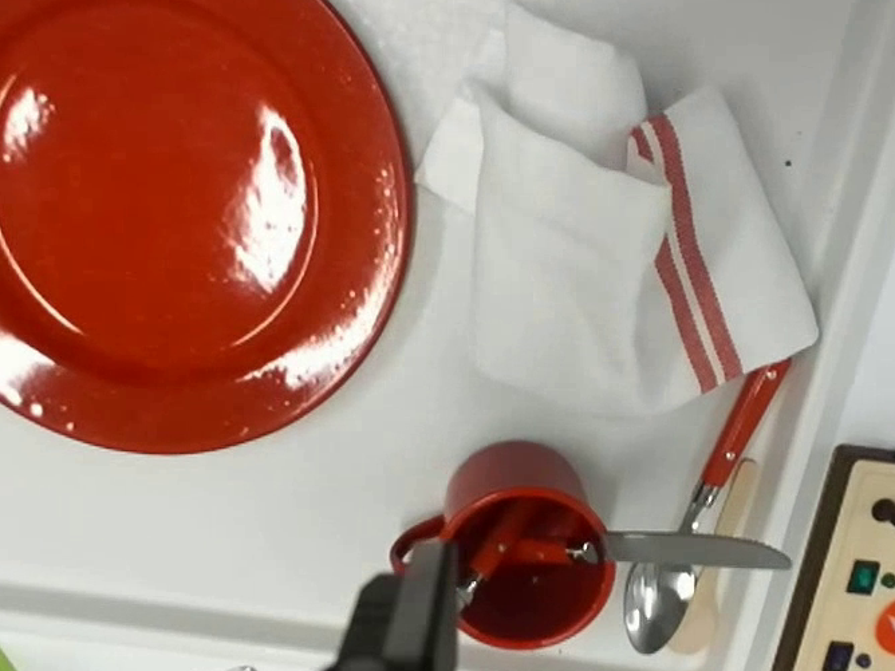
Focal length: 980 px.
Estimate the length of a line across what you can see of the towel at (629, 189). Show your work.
Actual size ≈ 13.5 cm
Edge pixels: (474, 255), (742, 141)
Apparent size = sqrt((742 - 474)^2 + (255 - 141)^2) = 291 px
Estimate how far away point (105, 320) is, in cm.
50.3
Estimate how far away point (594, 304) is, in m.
0.444
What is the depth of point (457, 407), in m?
0.537
